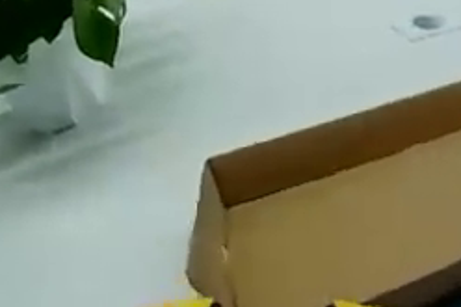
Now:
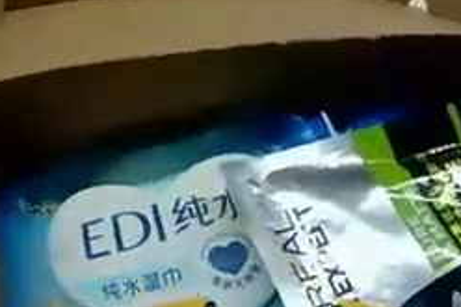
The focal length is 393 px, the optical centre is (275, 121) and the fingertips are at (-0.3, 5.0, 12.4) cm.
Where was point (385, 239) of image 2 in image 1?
out of view
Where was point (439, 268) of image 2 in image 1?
out of view
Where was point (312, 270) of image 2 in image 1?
out of view
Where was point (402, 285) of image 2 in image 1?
out of view
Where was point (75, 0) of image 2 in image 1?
[289, 188]
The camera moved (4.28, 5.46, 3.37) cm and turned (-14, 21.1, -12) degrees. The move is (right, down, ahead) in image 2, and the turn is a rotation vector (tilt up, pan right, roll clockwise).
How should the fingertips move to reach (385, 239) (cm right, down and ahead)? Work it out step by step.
Same point in image 1: out of view, so can't triangulate
Estimated depth ≈ 14.7 cm
Right of the camera ≈ 4.4 cm
Down from the camera ≈ 4.6 cm
From the fingertips = (right, down, depth) - fingertips = (4.4, 4.6, 14.7) - (-0.3, 5.0, 12.4) = (4.7, -0.4, 2.3) cm
Is that point where the fingertips would close? no
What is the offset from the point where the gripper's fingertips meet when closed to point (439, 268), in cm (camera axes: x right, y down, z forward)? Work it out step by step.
Same point in image 1: out of view, so can't triangulate
Estimated depth ≈ 14.0 cm
Right of the camera ≈ 6.6 cm
Down from the camera ≈ 5.9 cm
From the fingertips = (right, down, depth) - fingertips = (6.6, 5.9, 14.0) - (-0.3, 5.0, 12.4) = (6.9, 0.9, 1.6) cm
Is that point where the fingertips would close? no
